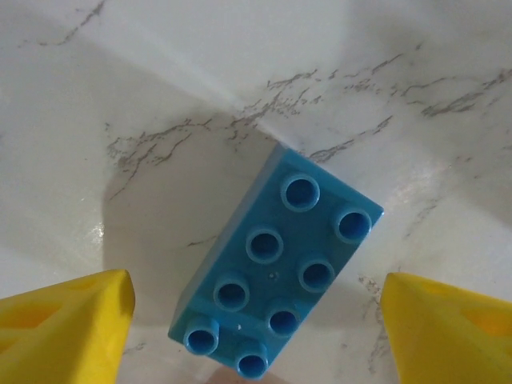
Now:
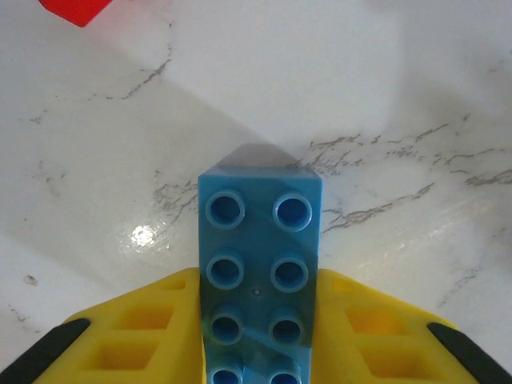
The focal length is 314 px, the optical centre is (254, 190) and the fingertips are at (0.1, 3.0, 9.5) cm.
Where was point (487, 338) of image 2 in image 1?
[448, 265]
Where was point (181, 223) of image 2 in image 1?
[139, 179]
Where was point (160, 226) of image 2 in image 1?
[117, 184]
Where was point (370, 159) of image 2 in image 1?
[329, 95]
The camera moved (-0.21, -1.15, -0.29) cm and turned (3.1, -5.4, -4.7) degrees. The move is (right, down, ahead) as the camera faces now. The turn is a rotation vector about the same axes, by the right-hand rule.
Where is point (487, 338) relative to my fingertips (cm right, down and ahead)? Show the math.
In image 1: (448, 265)
Lens distortion: small
With the camera's turn undone = (448, 265) rotated by (-3.1, 5.4, 4.7) degrees = (487, 307)
Disparity in y = 307 − 338 = -31 px
Pixels from centre = 307 − 190 = 117 px
Depth = (focal length × move down − pixels from centre × move ahead) / disparity = (314 × (-1.15) − 117 × (-0.29)) / (-31) = (-361.1 − (-33.93)) / (-31) = -327.17 / (-31) = 10.6 cm
Right of the camera = (x − centre x) × depth / focal length = (487 − 254) × 10.6 / 314 = 7.9 cm
Down from the camera = (y − centre y) × depth / focal length = (338 − 190) × 10.6 / 314 = 5.0 cm
From the fingertips = (right, down, depth) − fingertips = (7.9, 5.0, 10.6) − (0.1, 3.0, 9.5) = (7.8, 2.0, 1.1) cm
Between the fingers? no
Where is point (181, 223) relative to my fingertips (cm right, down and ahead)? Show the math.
In image 1: (139, 179)
Lens distortion: small
With the camera's turn undone = (139, 179) rotated by (-3.1, 5.4, 4.7) degrees = (172, 188)
Disparity in y = 188 − 223 = -35 px
Pixels from centre = 188 − 190 = -2 px
Depth = (focal length × move down − pixels from centre × move ahead) / disparity = (314 × (-1.15) − (-2) × (-0.29)) / (-35) = (-361.1 − 0.58) / (-35) = -361.68 / (-35) = 10.3 cm
Right of the camera = (x − centre x) × depth / focal length = (181 − 254) × 10.3 / 314 = -2.4 cm
Down from the camera = (y − centre y) × depth / focal length = (223 − 190) × 10.3 / 314 = 1.1 cm
From the fingertips = (right, down, depth) − fingertips = (-2.4, 1.1, 10.3) − (0.1, 3.0, 9.5) = (-2.5, -1.9, 0.8) cm
Between the fingers? no
